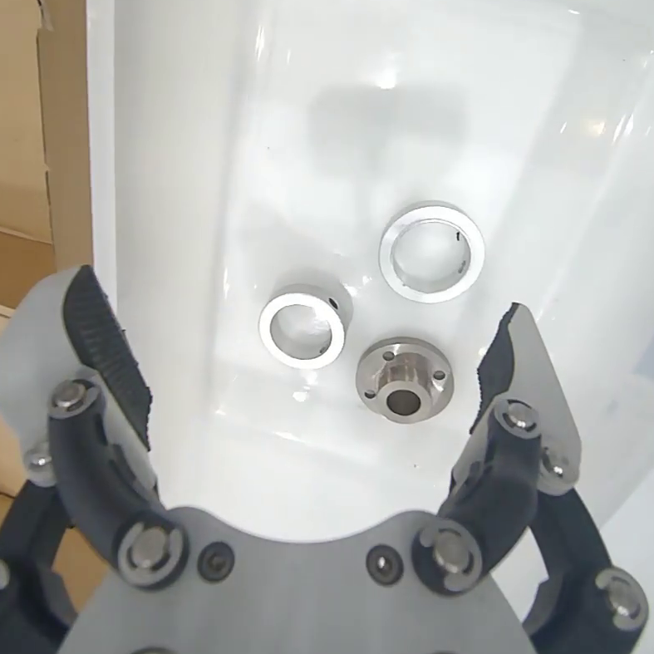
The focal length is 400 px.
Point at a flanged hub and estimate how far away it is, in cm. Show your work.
Position in the image: (400, 381)
Edges: (356, 381), (453, 381)
Apparent size = 453 - 356 = 97 px
Physical size: about 5.4 cm
Depth = focal length * physical size / apparent size = 400 * 5.4 / 97 = 22.3 cm
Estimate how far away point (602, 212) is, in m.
0.180
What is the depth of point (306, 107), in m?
0.190
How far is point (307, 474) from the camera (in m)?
0.287
